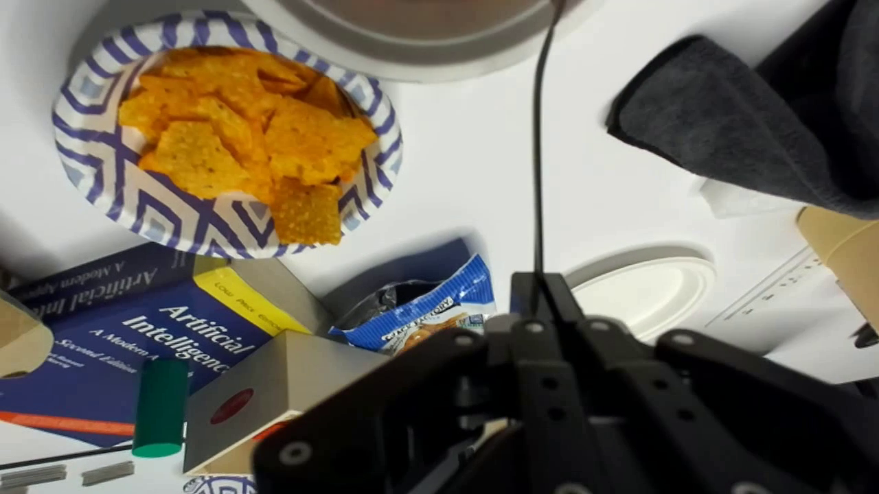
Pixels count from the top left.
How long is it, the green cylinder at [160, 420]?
2.6 inches
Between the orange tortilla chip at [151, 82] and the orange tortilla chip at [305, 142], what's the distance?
2.8 inches
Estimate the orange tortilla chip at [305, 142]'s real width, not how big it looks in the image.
1.8 inches
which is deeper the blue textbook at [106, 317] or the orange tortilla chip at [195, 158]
the blue textbook
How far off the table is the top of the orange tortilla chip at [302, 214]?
1.7 inches
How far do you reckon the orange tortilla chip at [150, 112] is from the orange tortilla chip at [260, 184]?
2.4 inches
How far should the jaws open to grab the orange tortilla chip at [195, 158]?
1.6 inches
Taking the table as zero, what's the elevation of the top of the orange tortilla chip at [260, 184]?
0.9 inches
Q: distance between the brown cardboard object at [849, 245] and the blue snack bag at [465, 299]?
13.5 inches
